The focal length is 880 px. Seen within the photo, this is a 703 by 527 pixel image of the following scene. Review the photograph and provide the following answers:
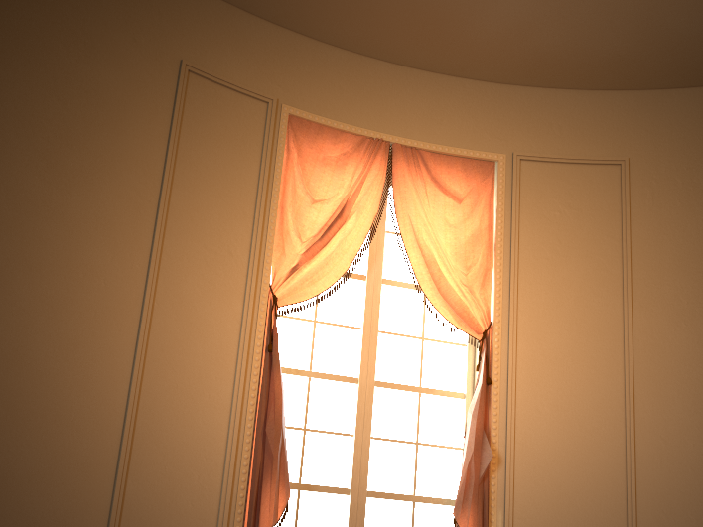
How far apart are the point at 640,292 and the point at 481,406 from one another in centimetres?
118

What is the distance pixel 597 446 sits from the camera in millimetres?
4722

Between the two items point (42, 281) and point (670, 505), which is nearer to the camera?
point (42, 281)

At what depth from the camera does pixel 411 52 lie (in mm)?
5365

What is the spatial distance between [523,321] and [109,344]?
229cm

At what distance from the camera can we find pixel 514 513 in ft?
15.1

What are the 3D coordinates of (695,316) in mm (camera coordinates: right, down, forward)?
(1948, 296, 4895)

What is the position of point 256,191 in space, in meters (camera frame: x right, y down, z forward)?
(-0.51, -0.39, 4.85)

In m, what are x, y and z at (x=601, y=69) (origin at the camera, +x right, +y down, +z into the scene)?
(1.51, -1.17, 5.36)

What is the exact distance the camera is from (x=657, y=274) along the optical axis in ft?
16.5

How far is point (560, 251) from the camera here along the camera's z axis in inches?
203

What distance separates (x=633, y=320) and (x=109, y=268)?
287cm

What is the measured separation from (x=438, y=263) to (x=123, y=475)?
2.13 m

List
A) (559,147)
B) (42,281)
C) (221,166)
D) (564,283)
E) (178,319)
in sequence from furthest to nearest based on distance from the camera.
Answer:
1. (559,147)
2. (564,283)
3. (221,166)
4. (178,319)
5. (42,281)

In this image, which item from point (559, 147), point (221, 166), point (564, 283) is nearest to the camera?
point (221, 166)

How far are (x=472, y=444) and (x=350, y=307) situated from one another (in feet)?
3.48

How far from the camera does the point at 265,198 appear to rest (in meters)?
4.86

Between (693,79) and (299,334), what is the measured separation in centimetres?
285

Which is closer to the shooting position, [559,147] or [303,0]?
[303,0]

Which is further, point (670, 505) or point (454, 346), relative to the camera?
point (454, 346)

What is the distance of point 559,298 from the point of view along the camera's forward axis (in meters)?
5.06

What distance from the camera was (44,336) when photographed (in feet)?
12.9

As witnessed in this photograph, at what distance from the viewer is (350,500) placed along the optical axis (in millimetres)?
4672
